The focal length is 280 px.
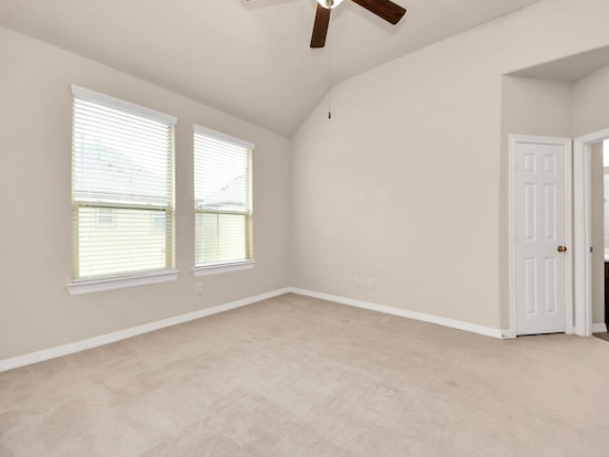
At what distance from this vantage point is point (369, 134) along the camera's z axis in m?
4.01

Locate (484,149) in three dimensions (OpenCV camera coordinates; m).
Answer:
(2.00, -0.87, 2.99)

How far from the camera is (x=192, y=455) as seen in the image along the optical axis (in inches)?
58.8

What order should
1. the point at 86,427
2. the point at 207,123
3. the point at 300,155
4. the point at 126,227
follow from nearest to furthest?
the point at 86,427 → the point at 126,227 → the point at 207,123 → the point at 300,155

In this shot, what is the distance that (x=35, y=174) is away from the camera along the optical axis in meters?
2.60

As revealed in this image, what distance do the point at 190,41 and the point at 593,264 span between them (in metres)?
4.99

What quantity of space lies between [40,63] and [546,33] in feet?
15.3

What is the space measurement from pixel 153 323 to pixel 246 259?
4.91 ft

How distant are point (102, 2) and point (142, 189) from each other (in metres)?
1.66

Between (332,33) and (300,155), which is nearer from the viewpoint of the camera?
(332,33)

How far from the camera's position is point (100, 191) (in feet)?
9.70

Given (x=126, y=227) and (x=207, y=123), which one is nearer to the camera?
(x=126, y=227)

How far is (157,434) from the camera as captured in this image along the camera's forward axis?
1.65 meters

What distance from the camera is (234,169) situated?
4.26 meters

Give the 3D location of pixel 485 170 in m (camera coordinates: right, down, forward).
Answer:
(2.01, -0.64, 3.00)

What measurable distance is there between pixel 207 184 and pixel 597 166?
4.67m

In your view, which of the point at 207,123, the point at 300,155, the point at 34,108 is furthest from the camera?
the point at 300,155

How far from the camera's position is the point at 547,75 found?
9.30 feet

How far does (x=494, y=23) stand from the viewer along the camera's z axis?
9.50ft

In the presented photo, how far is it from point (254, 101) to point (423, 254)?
3.12 meters

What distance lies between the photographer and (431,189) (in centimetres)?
340

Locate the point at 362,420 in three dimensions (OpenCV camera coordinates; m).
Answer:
(0.36, 1.18, 1.71)

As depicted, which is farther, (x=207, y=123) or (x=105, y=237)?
(x=207, y=123)
